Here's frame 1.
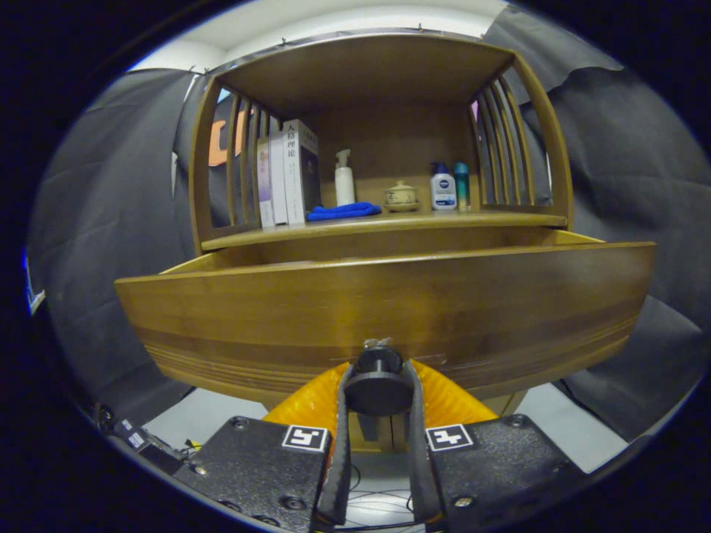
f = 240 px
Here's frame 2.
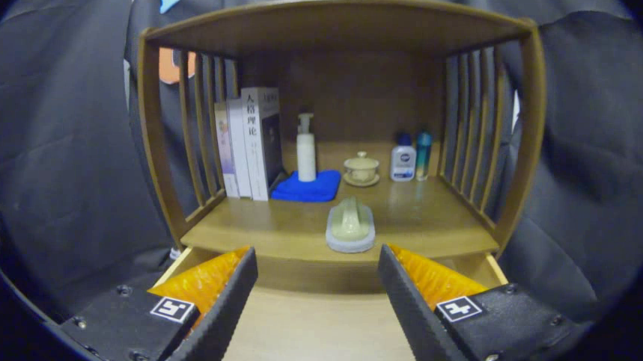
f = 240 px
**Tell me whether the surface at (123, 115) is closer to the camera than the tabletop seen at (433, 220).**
no

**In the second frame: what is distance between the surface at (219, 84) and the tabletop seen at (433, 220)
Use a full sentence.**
From the surface at (219, 84) to the tabletop seen at (433, 220) it is 21.5 inches.

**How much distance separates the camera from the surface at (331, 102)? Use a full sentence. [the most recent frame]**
Measured from the camera, the surface at (331, 102) is 22.3 inches away.

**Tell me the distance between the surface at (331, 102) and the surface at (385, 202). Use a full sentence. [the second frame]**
The segment joining the surface at (331, 102) and the surface at (385, 202) has a length of 12.0 inches.

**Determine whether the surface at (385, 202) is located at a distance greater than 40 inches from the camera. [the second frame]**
no

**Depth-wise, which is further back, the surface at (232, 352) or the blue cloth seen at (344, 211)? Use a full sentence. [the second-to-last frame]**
Of the surface at (232, 352) and the blue cloth seen at (344, 211), the one sitting further away is the blue cloth seen at (344, 211).

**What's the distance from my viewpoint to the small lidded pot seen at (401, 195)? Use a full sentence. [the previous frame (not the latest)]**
The small lidded pot seen at (401, 195) has a depth from the camera of 20.1 inches.

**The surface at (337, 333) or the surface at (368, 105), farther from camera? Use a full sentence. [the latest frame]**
Of the surface at (337, 333) and the surface at (368, 105), the more distant from the viewpoint is the surface at (368, 105).

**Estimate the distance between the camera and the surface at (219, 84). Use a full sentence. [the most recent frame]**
In camera coordinates, the surface at (219, 84) has a depth of 18.1 inches.

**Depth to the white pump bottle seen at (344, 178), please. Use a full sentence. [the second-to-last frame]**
The camera sees the white pump bottle seen at (344, 178) at a depth of 21.6 inches.

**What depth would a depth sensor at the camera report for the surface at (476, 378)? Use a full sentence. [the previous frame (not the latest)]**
Along the camera's viewing axis, the surface at (476, 378) is 5.1 inches out.

